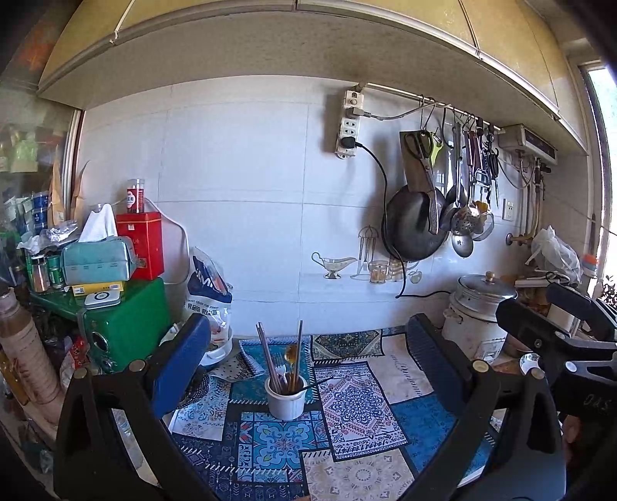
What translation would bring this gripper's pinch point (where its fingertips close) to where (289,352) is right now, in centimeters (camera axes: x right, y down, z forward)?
(-4.4, 20.6, 37.6)

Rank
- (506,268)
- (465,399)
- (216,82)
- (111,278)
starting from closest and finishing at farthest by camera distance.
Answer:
(465,399), (111,278), (216,82), (506,268)

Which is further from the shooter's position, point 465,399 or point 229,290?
point 229,290

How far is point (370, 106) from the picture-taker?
23.02 inches

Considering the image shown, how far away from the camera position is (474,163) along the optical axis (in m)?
0.557

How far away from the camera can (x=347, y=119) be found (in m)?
0.564

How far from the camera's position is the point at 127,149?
21.44 inches

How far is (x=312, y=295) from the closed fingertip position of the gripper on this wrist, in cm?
57.8

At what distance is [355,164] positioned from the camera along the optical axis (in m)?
0.628

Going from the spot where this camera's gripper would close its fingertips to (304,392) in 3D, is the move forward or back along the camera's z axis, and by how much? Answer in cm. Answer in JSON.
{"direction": "forward", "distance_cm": 30.5}

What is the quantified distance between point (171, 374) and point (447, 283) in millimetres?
866

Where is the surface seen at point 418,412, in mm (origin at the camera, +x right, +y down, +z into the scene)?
(276, 413, 441)

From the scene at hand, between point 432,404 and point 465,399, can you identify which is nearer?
point 465,399

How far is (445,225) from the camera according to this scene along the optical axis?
616 mm

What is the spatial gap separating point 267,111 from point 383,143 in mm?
343

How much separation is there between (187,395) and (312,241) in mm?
526

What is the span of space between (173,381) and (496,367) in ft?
2.963

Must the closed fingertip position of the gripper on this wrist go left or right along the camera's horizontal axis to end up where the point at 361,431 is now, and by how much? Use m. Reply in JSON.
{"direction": "right", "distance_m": 0.117}

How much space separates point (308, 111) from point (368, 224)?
0.367 meters

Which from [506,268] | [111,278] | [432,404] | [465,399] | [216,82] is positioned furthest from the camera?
[506,268]

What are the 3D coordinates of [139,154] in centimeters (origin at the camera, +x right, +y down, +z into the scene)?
(-53.0, -29.1, 55.5)

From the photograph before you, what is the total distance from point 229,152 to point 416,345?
64.2 cm

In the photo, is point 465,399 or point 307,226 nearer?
point 465,399

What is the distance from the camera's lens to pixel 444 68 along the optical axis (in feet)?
1.206

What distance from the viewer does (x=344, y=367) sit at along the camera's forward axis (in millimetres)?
647

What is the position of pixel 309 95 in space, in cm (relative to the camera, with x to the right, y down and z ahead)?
(0.0, -43.3, 57.3)

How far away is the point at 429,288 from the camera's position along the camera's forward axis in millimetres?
733
